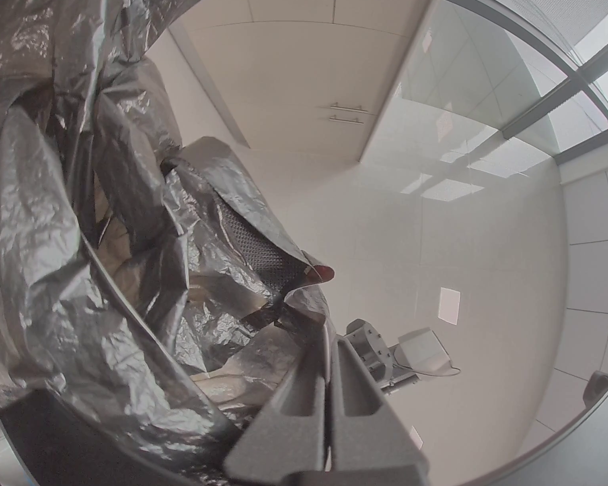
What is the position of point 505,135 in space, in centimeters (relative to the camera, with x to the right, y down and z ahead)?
(162.2, -86.4, 107.0)

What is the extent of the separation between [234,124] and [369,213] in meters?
0.90

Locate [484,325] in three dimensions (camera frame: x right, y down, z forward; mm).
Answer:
(1143, 555, 988)

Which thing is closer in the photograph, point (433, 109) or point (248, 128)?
point (248, 128)

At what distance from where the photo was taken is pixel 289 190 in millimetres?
1152

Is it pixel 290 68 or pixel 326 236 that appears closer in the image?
pixel 290 68

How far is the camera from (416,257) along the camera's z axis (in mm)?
1066

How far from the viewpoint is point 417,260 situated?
1064 millimetres

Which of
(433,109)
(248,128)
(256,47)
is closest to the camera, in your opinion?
(256,47)

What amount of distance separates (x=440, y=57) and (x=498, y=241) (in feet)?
3.99

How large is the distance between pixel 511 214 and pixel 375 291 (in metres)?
1.18

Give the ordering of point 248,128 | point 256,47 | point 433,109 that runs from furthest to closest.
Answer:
point 433,109 > point 248,128 > point 256,47

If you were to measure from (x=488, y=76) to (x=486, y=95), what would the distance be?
18.9cm

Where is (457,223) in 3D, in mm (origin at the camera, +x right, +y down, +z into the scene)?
(944, -111, 1064)

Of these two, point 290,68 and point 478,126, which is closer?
point 290,68

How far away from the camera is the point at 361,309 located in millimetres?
1066

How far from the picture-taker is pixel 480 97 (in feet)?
2.94

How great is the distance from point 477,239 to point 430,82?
1067 millimetres

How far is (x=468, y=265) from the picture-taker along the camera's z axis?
1.03 m

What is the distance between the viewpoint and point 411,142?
1.13 metres

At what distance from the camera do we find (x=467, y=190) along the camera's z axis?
1.08 meters

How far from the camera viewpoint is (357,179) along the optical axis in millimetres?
1129

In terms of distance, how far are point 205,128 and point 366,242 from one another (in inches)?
39.57
